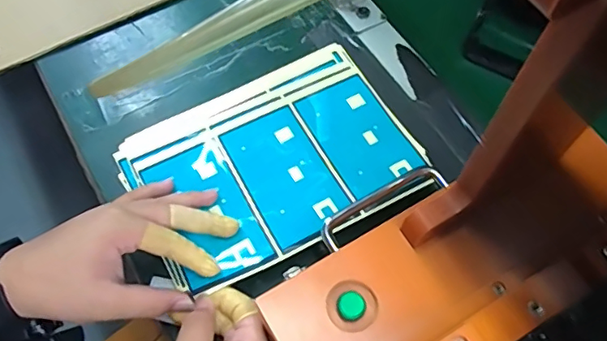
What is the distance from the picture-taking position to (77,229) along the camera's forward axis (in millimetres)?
365

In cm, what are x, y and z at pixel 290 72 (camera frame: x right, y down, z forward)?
(-1.2, -9.4, 51.0)

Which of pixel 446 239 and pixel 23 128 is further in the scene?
pixel 23 128

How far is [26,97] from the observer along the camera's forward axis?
154.8 centimetres

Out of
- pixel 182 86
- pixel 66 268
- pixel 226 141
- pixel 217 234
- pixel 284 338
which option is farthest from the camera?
pixel 182 86

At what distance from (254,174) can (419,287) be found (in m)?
0.190

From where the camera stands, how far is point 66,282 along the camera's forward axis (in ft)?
1.136

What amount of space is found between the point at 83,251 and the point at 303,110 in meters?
0.227

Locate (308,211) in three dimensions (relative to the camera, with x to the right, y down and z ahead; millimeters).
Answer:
(4, 34, 437)

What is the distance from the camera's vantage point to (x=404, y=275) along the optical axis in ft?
1.058

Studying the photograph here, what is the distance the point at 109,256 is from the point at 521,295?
0.848 ft

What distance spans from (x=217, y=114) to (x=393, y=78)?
0.189 m

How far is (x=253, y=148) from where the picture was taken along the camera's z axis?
18.40 inches

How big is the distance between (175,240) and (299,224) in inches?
4.03

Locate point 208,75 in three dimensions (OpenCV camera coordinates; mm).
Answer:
(-97, -97, 540)

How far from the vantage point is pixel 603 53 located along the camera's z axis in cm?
26.8

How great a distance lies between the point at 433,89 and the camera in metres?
0.538

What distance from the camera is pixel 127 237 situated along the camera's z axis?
1.193ft

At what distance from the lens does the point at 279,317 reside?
312 mm

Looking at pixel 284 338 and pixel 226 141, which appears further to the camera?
pixel 226 141

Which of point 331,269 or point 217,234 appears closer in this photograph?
point 331,269

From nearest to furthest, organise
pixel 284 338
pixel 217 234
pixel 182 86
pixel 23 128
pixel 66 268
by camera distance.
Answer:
pixel 284 338 → pixel 66 268 → pixel 217 234 → pixel 182 86 → pixel 23 128

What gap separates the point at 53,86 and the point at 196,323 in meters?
0.323
